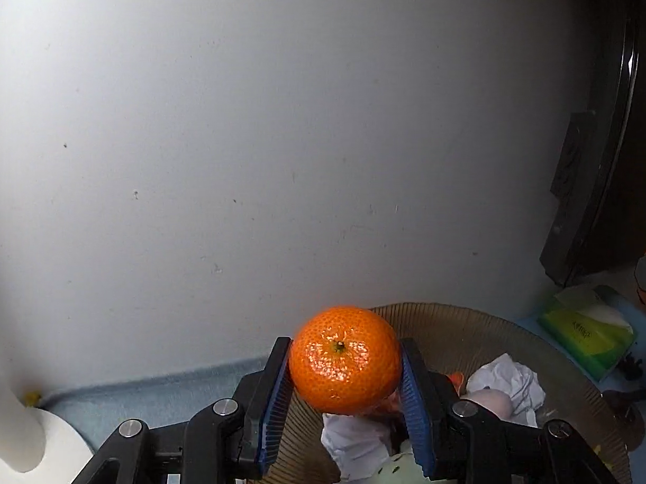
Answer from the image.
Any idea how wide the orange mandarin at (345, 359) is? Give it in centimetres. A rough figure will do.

4 cm wide.

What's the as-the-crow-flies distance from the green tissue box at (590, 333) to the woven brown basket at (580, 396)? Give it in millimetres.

Best guess: 199 mm.

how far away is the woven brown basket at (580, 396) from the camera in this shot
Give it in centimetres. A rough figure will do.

It's 20 cm away.

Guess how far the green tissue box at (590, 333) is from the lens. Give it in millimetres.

That's 342 mm.

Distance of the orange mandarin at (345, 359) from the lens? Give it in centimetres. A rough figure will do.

Roughly 10 cm from the viewpoint.

